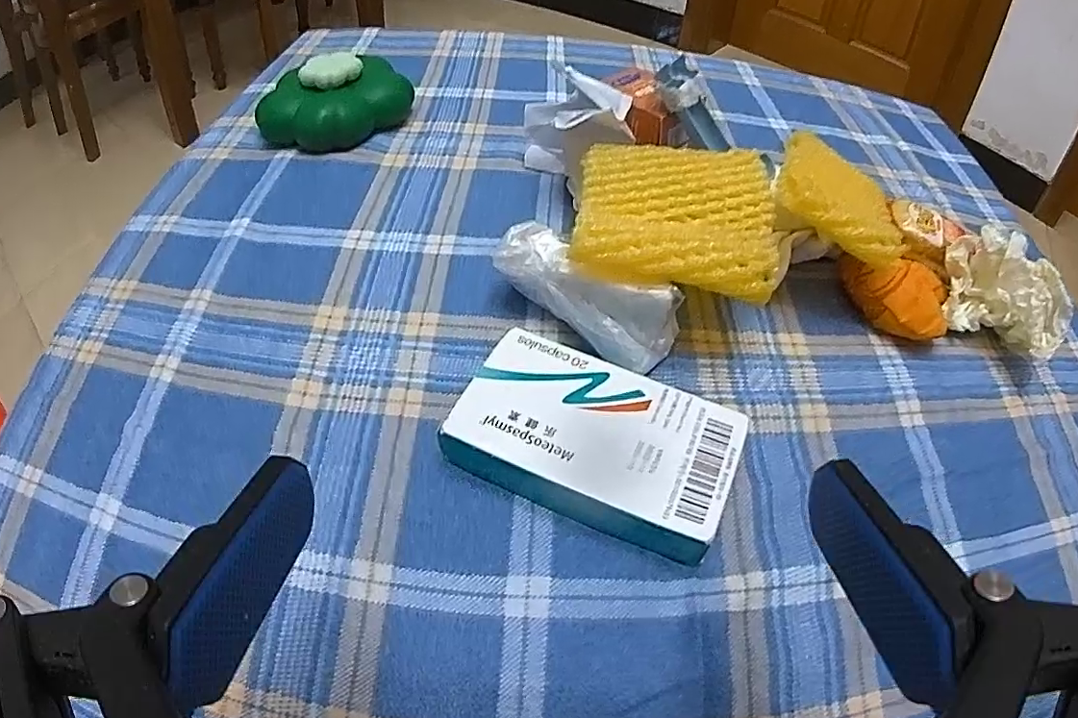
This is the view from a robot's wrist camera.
Query: What's the z-distance of the green flower-shaped container near (318,122) from the camera?
Result: ~29.3 cm
Query: What's the z-distance of the small carton near (628,456) from the camera?
Result: ~17.2 cm
Query: What's the z-distance of the orange carton near (655,126) from the camera?
Result: ~27.6 cm
Query: What is the longest dimension of the small carton near (628,456)?
Result: ~8.7 cm
